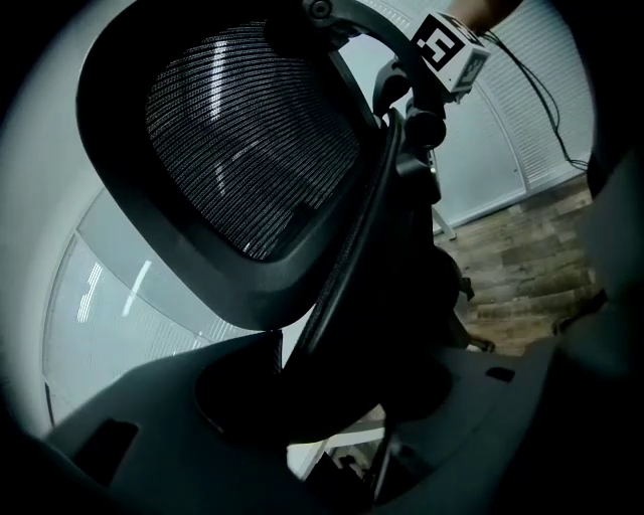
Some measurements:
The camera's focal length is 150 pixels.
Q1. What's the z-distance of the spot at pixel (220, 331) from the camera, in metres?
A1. It's roughly 0.687 m from the lens.

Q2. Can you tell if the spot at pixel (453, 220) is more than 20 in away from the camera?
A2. yes

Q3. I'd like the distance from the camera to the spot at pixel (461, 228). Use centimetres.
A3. It's roughly 90.4 cm from the lens.

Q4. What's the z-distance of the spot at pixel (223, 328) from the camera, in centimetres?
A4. Approximately 69.7 cm.

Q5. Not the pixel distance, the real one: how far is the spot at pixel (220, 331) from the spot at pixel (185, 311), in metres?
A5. Around 0.222 m, point to point.

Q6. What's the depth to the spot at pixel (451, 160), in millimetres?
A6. The spot at pixel (451, 160) sits about 610 mm away.

